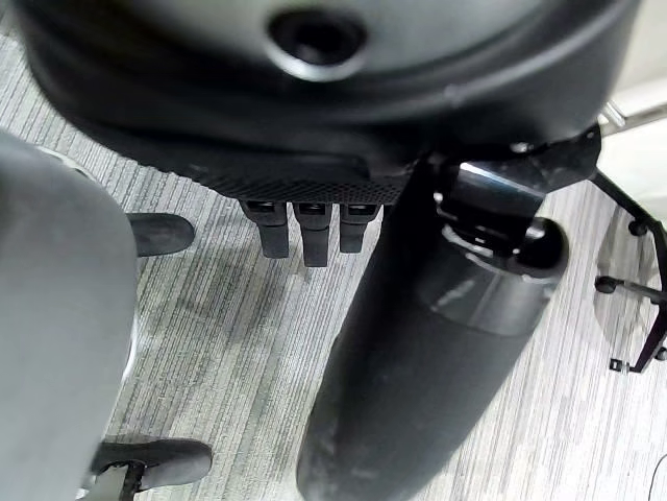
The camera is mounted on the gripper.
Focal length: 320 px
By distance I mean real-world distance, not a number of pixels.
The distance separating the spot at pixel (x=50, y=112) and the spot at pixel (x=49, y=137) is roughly four centimetres.
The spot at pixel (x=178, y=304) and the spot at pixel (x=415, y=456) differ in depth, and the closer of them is the spot at pixel (x=415, y=456).
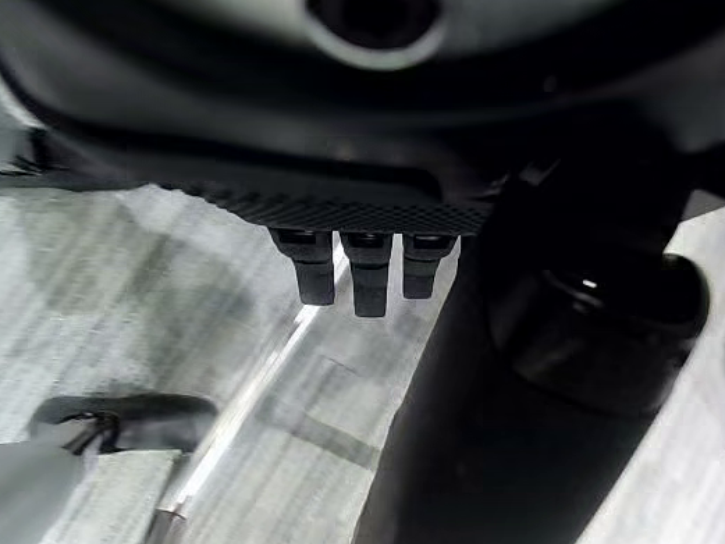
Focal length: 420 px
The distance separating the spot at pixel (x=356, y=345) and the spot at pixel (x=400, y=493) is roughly fifty-nine centimetres.
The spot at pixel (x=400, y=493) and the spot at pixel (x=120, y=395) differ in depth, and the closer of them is the spot at pixel (x=400, y=493).
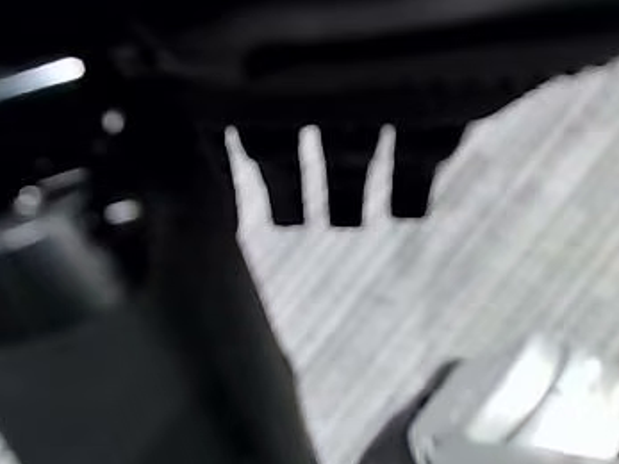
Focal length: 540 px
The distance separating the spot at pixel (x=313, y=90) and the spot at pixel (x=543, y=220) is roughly sixty-one centimetres.
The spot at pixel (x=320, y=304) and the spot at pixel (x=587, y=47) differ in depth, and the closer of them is the spot at pixel (x=587, y=47).
